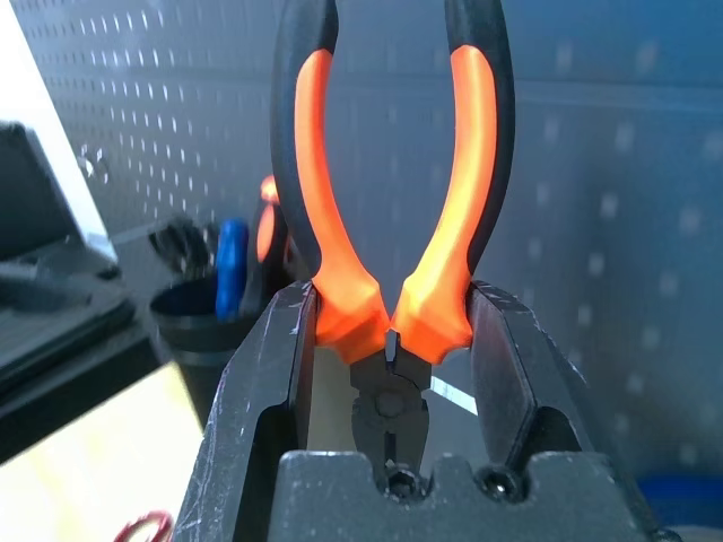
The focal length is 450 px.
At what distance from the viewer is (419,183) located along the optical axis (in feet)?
0.704

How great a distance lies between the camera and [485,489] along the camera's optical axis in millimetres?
70

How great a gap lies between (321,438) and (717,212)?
14.71 inches

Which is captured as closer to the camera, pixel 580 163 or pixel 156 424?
pixel 580 163

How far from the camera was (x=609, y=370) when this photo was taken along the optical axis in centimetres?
18.6

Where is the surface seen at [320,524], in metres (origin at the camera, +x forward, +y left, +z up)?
(0.062, 0.005, -0.035)

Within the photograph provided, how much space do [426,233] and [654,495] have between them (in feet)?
0.497

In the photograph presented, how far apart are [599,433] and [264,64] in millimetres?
250

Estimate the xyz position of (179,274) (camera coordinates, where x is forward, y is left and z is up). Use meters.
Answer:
(0.389, 0.152, -0.001)

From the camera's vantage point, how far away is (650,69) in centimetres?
13.5

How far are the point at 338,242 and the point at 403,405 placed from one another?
0.055 meters

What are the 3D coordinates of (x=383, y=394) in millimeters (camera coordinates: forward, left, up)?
(136, -9, -37)

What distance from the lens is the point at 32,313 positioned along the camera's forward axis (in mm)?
1008

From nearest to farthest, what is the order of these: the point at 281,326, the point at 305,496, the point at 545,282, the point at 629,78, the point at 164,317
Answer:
1. the point at 305,496
2. the point at 281,326
3. the point at 629,78
4. the point at 545,282
5. the point at 164,317

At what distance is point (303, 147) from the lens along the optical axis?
0.118 meters

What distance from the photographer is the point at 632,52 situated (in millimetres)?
137

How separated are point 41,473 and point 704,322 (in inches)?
27.28

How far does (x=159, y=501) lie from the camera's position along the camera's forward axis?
0.503 m

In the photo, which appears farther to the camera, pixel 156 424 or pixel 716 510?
pixel 156 424

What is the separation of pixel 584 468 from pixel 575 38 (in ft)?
0.452

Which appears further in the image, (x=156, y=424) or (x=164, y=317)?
(x=156, y=424)

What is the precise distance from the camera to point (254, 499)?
0.077m

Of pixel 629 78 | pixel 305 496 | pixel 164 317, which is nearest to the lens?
pixel 305 496
